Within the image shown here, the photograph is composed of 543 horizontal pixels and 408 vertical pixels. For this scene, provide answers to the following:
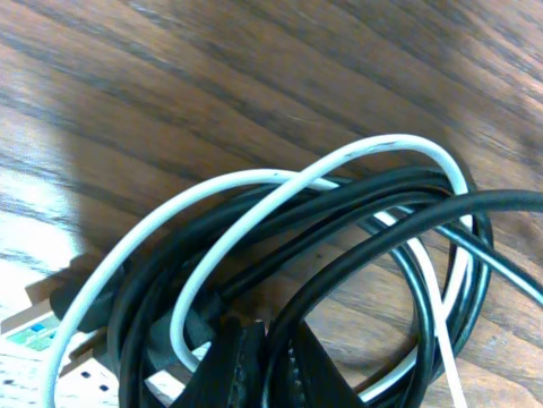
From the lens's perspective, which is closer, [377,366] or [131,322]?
[131,322]

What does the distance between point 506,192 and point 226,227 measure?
0.073 metres

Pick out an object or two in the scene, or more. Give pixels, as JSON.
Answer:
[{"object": "coiled cables", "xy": [375, 204]}]

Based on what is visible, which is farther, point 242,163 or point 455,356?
point 455,356

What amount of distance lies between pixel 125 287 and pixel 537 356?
139 millimetres

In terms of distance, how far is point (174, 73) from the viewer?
0.080 metres

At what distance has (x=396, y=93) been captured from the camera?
0.092 m

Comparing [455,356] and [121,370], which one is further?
[455,356]

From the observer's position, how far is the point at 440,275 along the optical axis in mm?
109

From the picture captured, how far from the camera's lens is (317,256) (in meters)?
0.098

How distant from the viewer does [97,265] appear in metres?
0.086

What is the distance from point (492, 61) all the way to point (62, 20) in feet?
0.334

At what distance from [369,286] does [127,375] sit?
0.067m

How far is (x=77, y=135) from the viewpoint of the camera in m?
0.079

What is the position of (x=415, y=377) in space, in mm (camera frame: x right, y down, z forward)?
(44, 53, 113)

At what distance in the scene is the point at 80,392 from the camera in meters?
0.093

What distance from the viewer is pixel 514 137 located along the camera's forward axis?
0.338 feet

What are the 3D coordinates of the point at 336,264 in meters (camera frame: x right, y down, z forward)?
(0.016, 0.015, 0.091)
